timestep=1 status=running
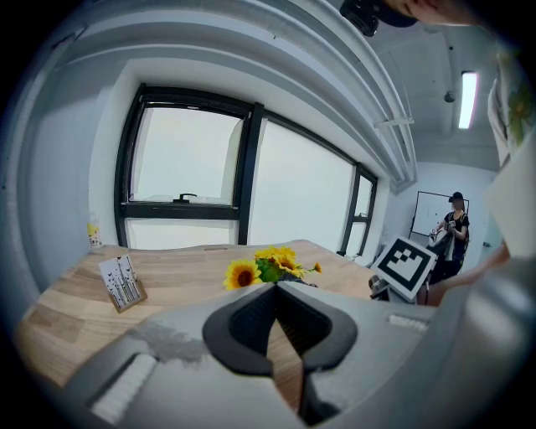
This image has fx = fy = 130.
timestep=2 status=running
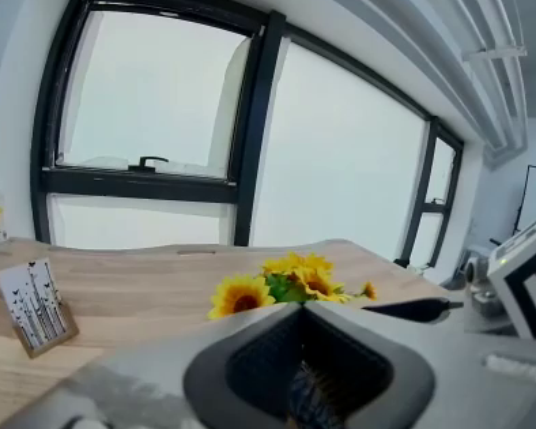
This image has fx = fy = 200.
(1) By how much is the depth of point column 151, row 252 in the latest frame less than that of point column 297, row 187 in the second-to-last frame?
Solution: 64.3 centimeters
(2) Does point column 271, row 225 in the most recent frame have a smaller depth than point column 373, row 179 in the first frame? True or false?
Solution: true
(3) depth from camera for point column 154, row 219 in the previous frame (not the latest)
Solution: 69.3 centimeters
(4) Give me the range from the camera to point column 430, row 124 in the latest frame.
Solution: 142.0 centimeters
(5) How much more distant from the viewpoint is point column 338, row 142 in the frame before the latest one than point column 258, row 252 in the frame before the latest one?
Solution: 84.5 centimeters
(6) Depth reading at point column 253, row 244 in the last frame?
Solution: 112.5 centimeters
